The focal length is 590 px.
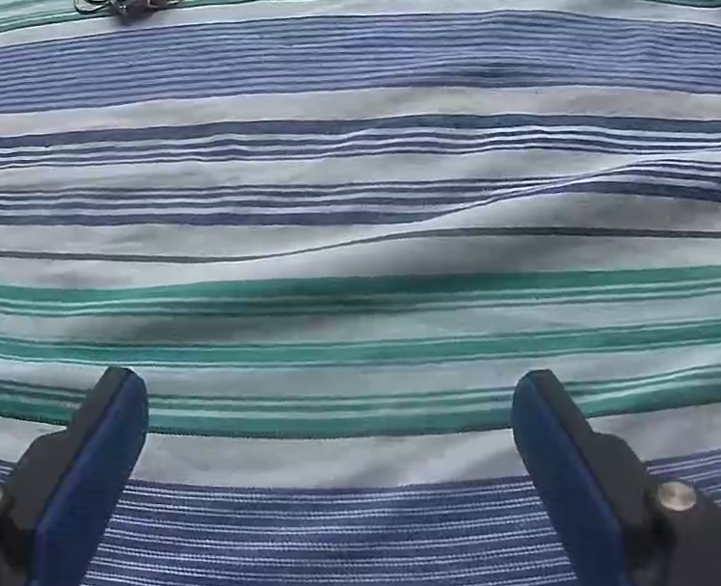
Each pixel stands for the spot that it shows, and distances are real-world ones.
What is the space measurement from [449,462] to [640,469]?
0.079 m

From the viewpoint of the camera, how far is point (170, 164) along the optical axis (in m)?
0.208

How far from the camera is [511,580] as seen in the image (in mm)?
142

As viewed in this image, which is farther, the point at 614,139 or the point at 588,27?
the point at 588,27

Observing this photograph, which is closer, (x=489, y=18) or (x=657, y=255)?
(x=657, y=255)

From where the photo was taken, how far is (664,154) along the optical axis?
20.6 centimetres

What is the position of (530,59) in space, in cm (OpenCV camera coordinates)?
(7.2, -9.5, 22.6)

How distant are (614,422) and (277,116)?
0.160 m

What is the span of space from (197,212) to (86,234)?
0.043 m

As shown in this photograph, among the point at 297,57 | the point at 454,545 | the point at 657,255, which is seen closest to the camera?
the point at 454,545

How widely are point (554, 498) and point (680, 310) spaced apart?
11.0 centimetres

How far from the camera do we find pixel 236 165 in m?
0.208

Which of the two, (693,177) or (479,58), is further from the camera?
(479,58)

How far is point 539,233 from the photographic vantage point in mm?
186

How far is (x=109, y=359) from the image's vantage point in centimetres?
17.4

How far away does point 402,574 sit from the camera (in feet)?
0.475

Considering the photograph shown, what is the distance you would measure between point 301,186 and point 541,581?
0.148 metres

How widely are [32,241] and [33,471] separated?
14.4cm

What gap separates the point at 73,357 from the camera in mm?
174

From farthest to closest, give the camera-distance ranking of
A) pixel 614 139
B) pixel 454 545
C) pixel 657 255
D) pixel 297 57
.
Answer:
pixel 297 57 > pixel 614 139 > pixel 657 255 > pixel 454 545

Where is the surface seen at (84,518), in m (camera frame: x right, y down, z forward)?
(-0.042, 0.037, 0.082)

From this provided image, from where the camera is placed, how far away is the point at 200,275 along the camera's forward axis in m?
0.187

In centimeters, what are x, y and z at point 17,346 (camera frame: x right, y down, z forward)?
(-11.5, 2.1, 17.6)
